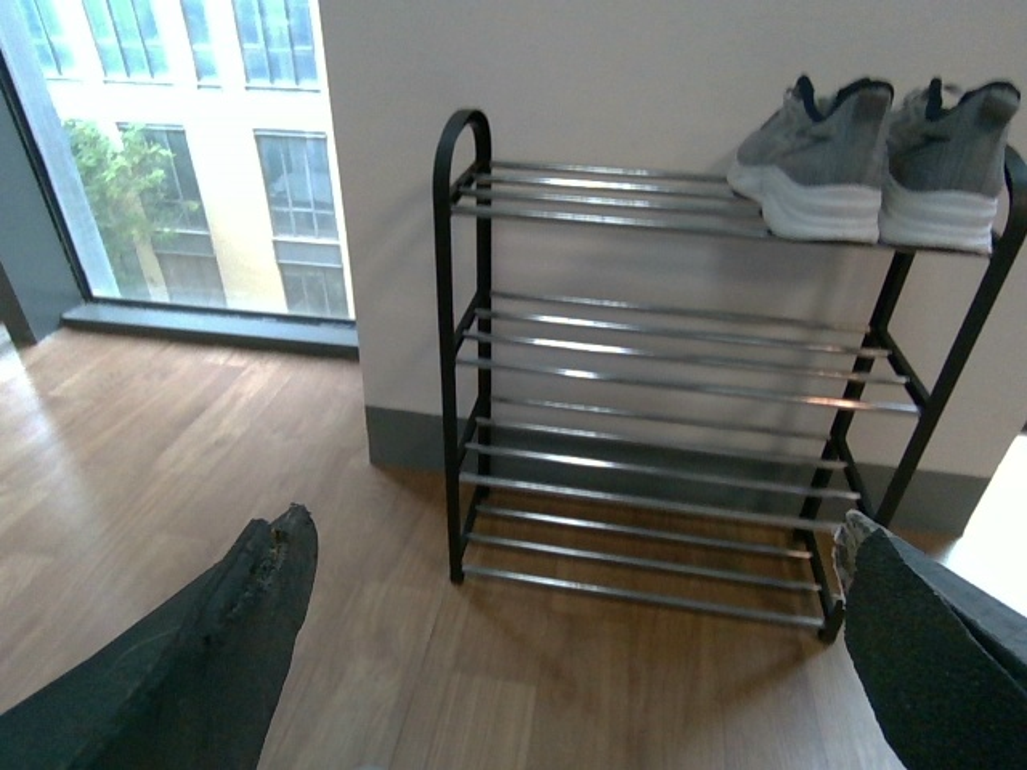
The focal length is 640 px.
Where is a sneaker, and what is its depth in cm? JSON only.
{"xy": [947, 153], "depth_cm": 45.1}
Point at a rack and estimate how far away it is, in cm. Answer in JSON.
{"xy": [732, 552], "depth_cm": 84.6}
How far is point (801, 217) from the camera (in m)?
0.498
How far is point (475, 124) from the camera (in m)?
0.602
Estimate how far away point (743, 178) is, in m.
0.560
